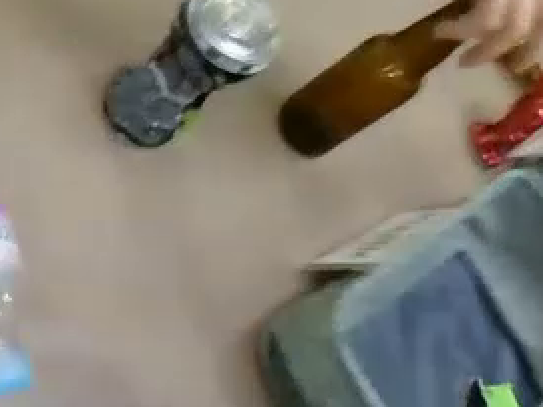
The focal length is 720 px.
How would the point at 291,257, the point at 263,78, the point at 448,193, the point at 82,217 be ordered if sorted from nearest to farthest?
the point at 82,217
the point at 291,257
the point at 263,78
the point at 448,193

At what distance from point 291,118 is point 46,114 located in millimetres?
189

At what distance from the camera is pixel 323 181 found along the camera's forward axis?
0.567m

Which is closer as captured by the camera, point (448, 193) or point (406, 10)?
point (448, 193)

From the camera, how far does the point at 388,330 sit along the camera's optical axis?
0.539 meters

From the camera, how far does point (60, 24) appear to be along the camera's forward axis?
0.476m

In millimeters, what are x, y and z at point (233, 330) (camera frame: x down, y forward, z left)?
(83, 468, 25)

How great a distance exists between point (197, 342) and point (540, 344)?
13.31 inches

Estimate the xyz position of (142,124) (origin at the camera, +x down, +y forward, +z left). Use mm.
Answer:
(-51, 455, 82)

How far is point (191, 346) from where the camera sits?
0.445 metres

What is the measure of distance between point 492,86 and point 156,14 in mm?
418

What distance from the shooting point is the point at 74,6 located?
0.489 m

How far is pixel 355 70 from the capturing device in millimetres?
493

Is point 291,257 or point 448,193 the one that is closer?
point 291,257

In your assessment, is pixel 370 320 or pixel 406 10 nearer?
pixel 370 320

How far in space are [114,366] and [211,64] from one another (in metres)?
0.183

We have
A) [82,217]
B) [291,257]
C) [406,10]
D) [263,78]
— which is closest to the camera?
[82,217]

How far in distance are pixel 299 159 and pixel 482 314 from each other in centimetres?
21.7

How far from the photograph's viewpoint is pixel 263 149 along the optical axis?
0.542 metres

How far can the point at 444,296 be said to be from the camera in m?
0.591

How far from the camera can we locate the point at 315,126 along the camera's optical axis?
530mm

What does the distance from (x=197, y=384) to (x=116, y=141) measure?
0.166 m

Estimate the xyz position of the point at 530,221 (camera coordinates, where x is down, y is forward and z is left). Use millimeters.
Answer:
(14, 593, -222)
